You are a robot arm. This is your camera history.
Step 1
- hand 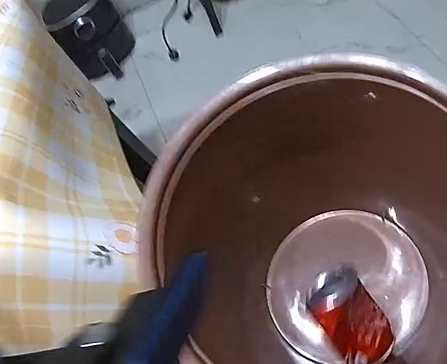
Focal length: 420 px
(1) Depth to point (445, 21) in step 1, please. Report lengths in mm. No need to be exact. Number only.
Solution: 1084
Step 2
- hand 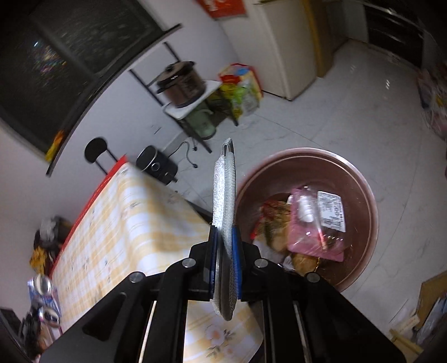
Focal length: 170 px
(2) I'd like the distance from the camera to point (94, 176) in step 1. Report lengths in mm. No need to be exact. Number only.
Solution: 384
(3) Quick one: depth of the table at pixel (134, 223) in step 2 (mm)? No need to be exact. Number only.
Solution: 301
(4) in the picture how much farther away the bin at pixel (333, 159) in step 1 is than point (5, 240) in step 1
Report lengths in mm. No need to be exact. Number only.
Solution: 89
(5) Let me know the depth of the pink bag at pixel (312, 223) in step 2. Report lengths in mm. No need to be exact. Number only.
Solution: 261
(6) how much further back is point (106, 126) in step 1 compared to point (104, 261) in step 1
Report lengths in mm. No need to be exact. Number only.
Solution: 207
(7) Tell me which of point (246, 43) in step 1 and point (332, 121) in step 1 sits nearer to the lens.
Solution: point (332, 121) in step 1
